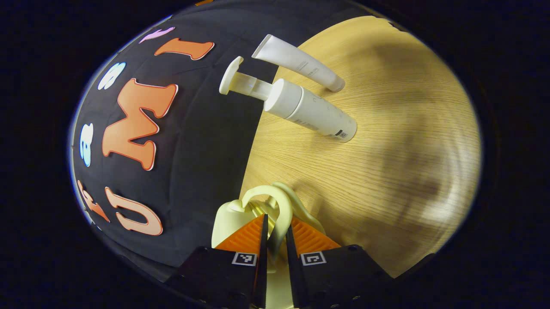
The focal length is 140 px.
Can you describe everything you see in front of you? I see a light wood-grained surface next to a dark area decorated with colourful letters and numbers. White containers, including a pump bottle, are on the wood. A pale yellow looped object is by my gripper, which has orange and black fingers with square printed markers.
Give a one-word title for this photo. Toiletries
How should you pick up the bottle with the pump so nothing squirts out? Grip it around its body and avoid pressing the pump head.
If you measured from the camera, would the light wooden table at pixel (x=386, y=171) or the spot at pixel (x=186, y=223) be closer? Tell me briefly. The light wooden table at pixel (x=386, y=171), I think.
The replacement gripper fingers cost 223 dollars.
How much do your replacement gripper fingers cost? They cost 223 dollars.
